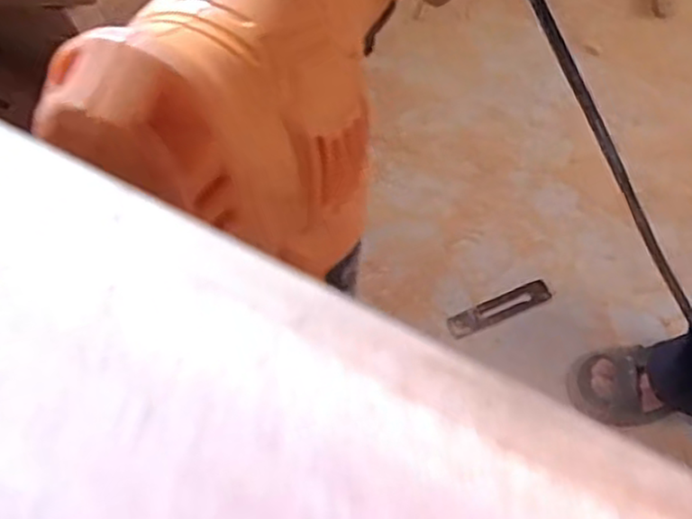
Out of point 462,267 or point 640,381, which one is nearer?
point 640,381

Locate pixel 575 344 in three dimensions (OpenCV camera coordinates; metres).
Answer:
(0.349, 0.129, 1.049)

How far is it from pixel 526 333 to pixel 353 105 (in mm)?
964

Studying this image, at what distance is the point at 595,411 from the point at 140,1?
106.0 cm

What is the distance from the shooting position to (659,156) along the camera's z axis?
1233 mm

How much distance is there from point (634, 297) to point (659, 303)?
0.036 meters

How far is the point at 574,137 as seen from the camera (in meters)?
1.271

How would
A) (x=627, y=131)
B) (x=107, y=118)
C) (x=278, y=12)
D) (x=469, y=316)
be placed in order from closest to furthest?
(x=107, y=118) < (x=278, y=12) < (x=469, y=316) < (x=627, y=131)

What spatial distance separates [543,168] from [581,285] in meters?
0.259

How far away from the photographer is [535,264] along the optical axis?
3.737 ft

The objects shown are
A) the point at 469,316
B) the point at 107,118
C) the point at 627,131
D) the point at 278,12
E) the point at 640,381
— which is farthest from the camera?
the point at 627,131

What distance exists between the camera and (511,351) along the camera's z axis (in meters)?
1.054

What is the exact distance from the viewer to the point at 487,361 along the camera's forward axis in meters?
1.044

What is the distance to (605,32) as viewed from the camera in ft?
4.462

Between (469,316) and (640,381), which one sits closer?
(640,381)

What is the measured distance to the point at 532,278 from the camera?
112.5cm

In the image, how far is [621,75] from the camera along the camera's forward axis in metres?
1.325

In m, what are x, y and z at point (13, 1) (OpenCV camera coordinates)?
(-0.563, -0.438, 1.171)

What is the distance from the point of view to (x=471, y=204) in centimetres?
121.4

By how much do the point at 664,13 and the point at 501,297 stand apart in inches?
29.11

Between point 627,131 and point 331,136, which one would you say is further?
point 627,131

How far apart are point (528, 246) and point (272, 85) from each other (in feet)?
3.493

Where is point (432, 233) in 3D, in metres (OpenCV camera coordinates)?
(0.147, -0.043, 1.166)
